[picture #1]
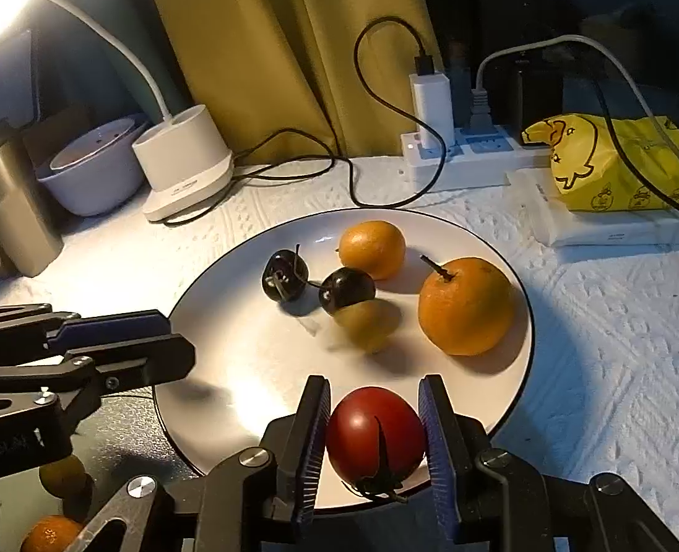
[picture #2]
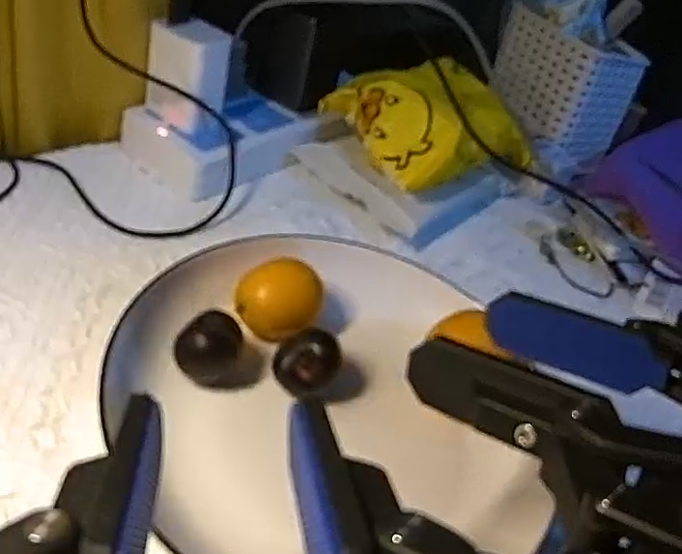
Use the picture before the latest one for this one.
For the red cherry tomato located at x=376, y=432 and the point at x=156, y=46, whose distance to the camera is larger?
The point at x=156, y=46
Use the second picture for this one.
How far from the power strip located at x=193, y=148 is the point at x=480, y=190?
About 185 mm
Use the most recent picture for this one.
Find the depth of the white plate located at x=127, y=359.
About 198 mm
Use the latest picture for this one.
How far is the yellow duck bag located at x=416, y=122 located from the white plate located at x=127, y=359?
About 215 mm
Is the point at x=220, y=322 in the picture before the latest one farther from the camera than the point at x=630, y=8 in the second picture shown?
No
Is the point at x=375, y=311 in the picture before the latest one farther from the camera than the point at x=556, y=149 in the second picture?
No
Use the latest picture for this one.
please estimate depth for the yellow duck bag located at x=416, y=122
About 333 mm
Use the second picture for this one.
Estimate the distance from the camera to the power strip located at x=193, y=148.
About 310 mm
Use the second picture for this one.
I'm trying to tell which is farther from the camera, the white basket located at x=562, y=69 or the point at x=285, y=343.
The white basket located at x=562, y=69
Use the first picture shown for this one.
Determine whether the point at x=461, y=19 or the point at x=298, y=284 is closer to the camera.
The point at x=298, y=284
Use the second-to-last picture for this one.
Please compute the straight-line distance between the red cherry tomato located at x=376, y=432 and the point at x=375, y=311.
About 92 mm
